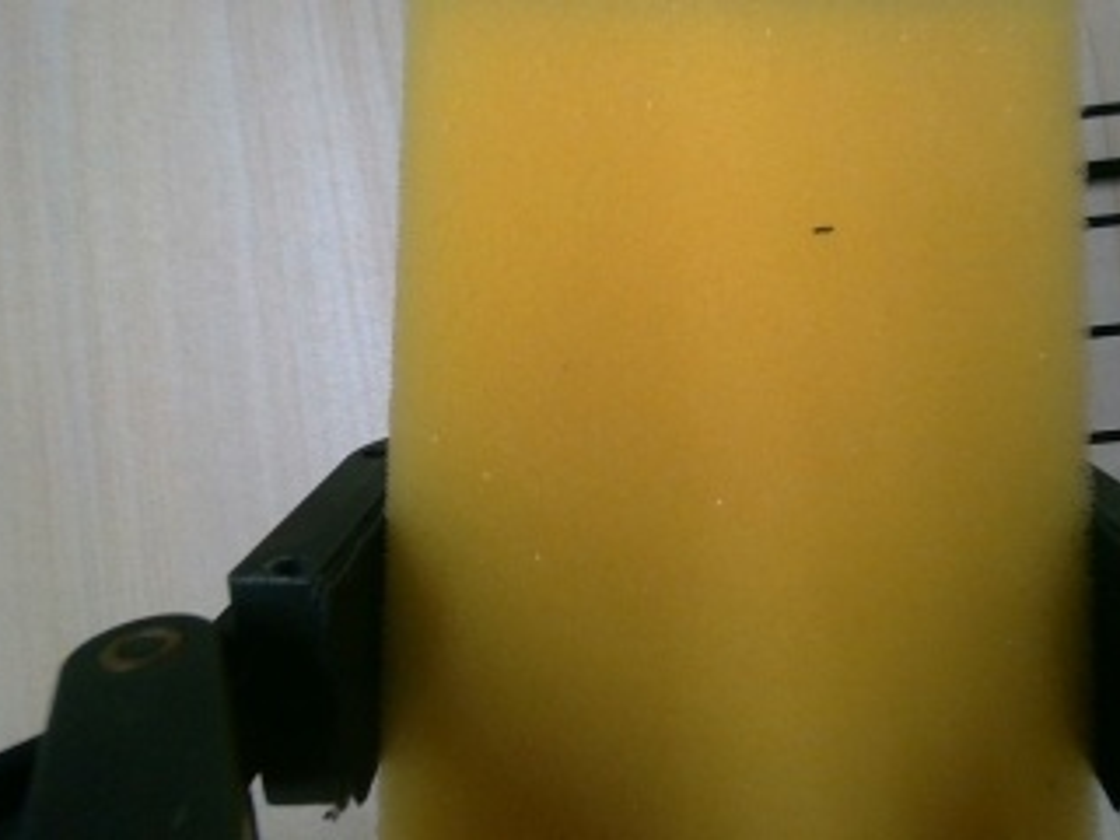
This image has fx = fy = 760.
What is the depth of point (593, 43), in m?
0.064
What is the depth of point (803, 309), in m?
0.062
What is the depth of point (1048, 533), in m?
0.066
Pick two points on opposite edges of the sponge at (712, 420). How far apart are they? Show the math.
Actual span: about 6.2 cm
Opposite edges: (393, 420), (1079, 420)
Span in the image = 1079 - 393 = 686 px
